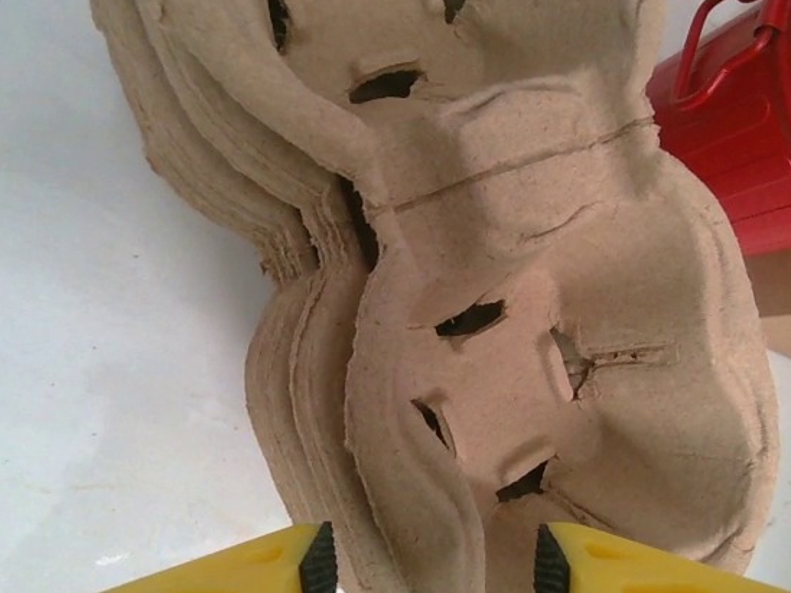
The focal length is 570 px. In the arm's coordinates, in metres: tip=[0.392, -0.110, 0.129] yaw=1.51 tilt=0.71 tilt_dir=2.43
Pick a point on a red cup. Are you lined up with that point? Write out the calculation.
Red cup: at (785, 124)
Going straight down, the gripper lands at: (428, 547)
Error right in the picture ≈ 0.126 m
Error up in the picture ≈ 0.105 m
Picture right, in the arm's axes = (cos(yaw), sin(yaw)) = (cos(1.51), sin(1.51)) = (0.061, 0.998)
Picture up, in the arm's axes = (-sin(yaw), cos(yaw)) = (-0.998, 0.061)
Move = error right * picture right + error up * picture up = 0.126 * (0.061, 0.998) + 0.105 * (-0.998, 0.061) = (-0.097, 0.132) m
New position = tip + move = (0.392, -0.110) + (-0.097, 0.132) = (0.295, 0.022) m
Length of the move = sqrt((-0.097)^2 + 0.132^2) = 0.164 m
Lined up (within 0.02 m)? 0.164 >= 0.02, so no
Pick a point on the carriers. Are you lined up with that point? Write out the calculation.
Carriers: at (540, 357)
Going straight down, the gripper lands at: (428, 547)
Error right in the picture ≈ 0.055 m
Error up in the picture ≈ 0.035 m
Picture right, in the arm's axes = (cos(yaw), sin(yaw)) = (cos(1.51), sin(1.51)) = (0.061, 0.998)
Picture up, in the arm's axes = (-sin(yaw), cos(yaw)) = (-0.998, 0.061)
Move = error right * picture right + error up * picture up = 0.055 * (0.061, 0.998) + 0.035 * (-0.998, 0.061) = (-0.032, 0.057) m
New position = tip + move = (0.392, -0.110) + (-0.032, 0.057) = (0.360, -0.053) m
Length of the move = sqrt((-0.032)^2 + 0.057^2) = 0.065 m
Lined up (within 0.02 m)? 0.065 >= 0.02, so no
